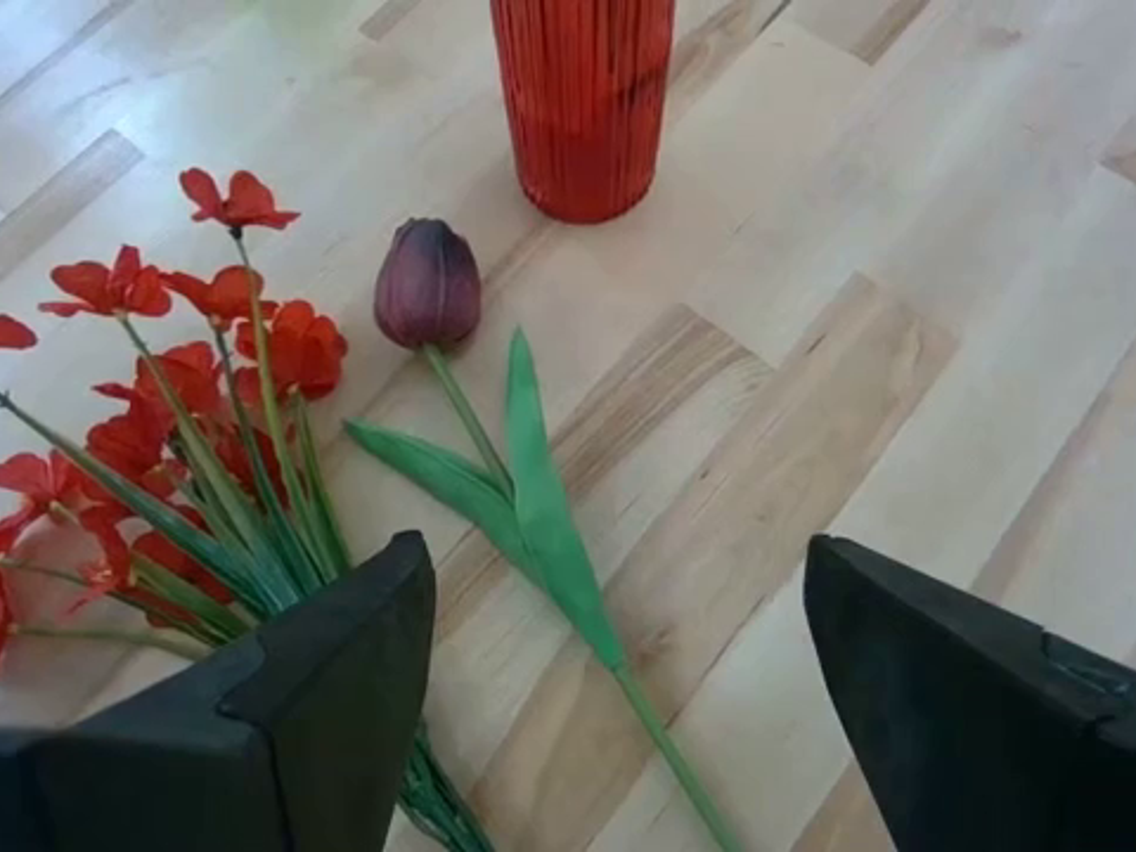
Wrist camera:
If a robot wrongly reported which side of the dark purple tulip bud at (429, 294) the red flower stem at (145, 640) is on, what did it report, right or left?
right
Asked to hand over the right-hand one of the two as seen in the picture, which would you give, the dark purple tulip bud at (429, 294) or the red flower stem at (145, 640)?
the dark purple tulip bud
